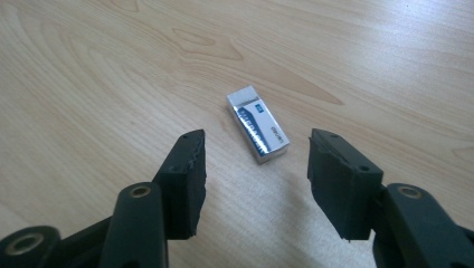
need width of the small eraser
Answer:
0.018 m
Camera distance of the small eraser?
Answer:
0.128 m
